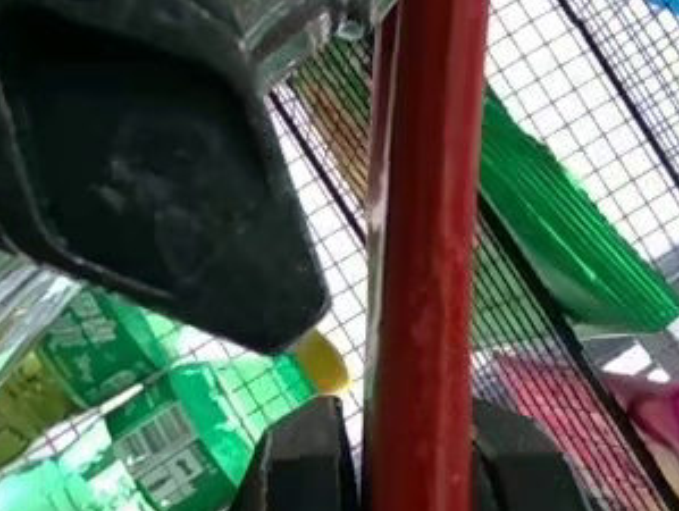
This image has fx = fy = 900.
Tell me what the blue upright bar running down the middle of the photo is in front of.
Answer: The upright bar is red, not blue, and it is in front of a surface with a grid of dark lines.
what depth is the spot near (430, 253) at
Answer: 66 millimetres
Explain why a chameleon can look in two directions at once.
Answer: A chameleon can move each of its eyes independently of the other.
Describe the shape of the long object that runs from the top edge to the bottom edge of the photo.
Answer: A long, straight bar
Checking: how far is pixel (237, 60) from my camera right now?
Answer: 62 millimetres
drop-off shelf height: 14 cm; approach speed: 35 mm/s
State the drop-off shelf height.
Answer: 14 cm
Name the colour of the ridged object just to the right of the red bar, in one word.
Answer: Green
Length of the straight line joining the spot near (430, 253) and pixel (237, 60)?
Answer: 19 millimetres
